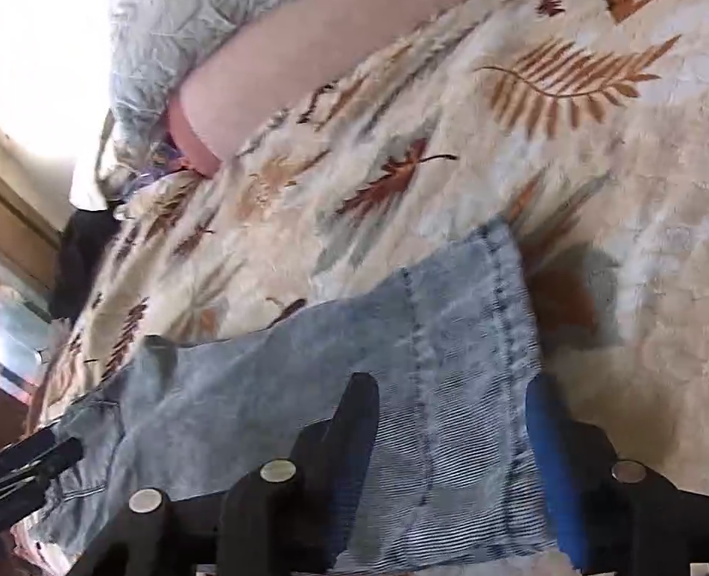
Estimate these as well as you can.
How far does the camera sit from the point at column 322, row 11?
(A) 39.3 inches
(B) 24.3 inches
(C) 63.7 inches
B
Of the point at column 186, row 384 and the point at column 209, row 429, which one is farther from the camera?
(A) the point at column 209, row 429
(B) the point at column 186, row 384
B
Camera distance of the point at column 355, row 92?
(A) 64.8 inches
(B) 22.3 inches
(C) 110.3 inches
(D) 38.0 inches
B
